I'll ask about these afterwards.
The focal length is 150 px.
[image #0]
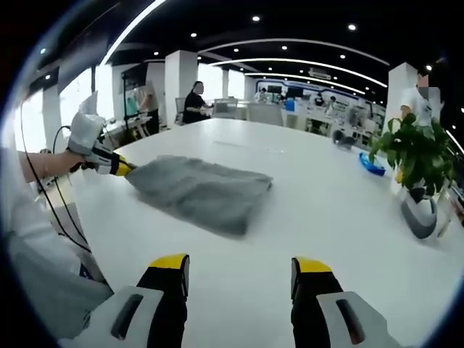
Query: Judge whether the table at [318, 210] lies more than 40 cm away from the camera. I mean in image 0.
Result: No.
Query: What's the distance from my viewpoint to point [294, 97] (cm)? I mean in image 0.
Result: ~441.9 cm.
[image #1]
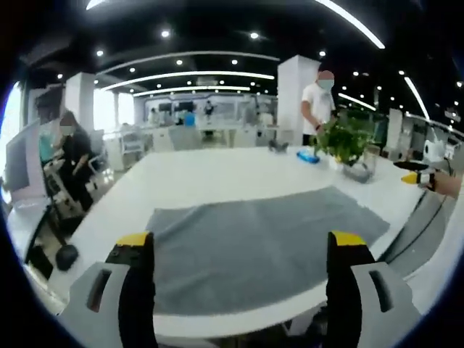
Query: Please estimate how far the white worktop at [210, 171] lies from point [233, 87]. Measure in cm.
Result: ~560.0 cm.
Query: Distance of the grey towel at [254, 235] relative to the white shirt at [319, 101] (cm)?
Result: ~178.1 cm.
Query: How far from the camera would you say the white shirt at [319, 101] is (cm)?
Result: ~152.4 cm.
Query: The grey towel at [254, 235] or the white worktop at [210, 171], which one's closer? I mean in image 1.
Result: The grey towel.
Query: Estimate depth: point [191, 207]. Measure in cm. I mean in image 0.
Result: ~26.1 cm.
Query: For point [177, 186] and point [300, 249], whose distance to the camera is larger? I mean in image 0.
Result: Point [177, 186].
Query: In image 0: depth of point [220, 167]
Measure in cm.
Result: ~39.8 cm.
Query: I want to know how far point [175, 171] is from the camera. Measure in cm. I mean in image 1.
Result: ~76.0 cm.
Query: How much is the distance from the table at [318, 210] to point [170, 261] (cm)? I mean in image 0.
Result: ~28.1 cm.
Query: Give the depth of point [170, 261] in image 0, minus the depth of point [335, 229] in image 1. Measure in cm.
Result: -27.0 cm.
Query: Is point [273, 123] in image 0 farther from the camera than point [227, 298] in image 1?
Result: Yes.
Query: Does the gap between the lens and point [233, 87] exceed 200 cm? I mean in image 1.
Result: Yes.
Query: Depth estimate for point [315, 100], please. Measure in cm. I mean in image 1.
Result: ~153.7 cm.
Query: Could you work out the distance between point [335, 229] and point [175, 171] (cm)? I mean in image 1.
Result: ~74.8 cm.
